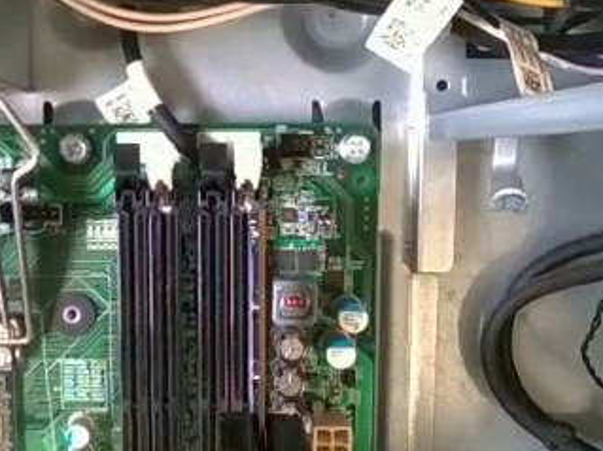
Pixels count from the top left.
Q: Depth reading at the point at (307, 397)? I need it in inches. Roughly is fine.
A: Approx. 8 in.
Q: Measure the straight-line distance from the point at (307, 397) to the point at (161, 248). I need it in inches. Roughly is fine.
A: Approx. 2 in.
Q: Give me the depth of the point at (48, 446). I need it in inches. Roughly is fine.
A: Approx. 8 in.
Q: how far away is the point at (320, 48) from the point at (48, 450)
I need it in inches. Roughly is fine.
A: Approx. 5 in.
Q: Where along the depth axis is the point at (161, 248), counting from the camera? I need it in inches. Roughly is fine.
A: Approx. 7 in.
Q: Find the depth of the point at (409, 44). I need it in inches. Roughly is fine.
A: Approx. 7 in.
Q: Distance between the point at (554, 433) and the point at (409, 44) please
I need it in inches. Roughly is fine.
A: Approx. 5 in.
